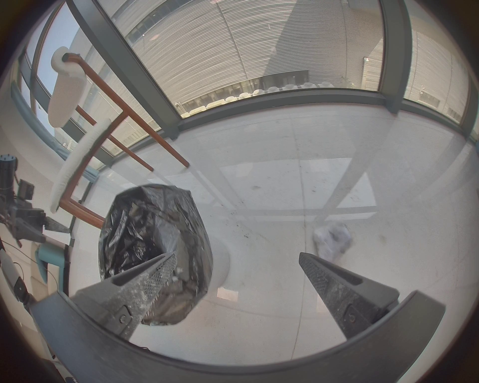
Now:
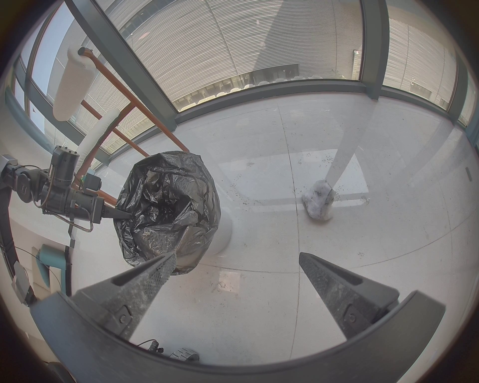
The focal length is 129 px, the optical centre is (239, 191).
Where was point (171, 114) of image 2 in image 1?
[173, 121]
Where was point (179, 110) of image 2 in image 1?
[183, 116]
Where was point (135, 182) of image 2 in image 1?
[118, 214]
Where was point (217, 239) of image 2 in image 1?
[213, 273]
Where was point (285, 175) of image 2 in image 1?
[296, 206]
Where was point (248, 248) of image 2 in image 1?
[246, 289]
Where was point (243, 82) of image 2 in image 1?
[253, 87]
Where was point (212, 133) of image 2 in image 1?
[216, 145]
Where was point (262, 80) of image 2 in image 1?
[272, 86]
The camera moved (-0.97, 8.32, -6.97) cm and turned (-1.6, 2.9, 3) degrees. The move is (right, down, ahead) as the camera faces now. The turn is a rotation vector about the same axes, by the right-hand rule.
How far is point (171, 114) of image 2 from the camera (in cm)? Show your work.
Match in image 1: (173, 121)
Lens distortion: too large to triangulate
Depth ≈ 76.4 cm
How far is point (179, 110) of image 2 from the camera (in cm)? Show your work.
Match in image 1: (183, 116)
Lens distortion: too large to triangulate
Depth ≈ 81.3 cm
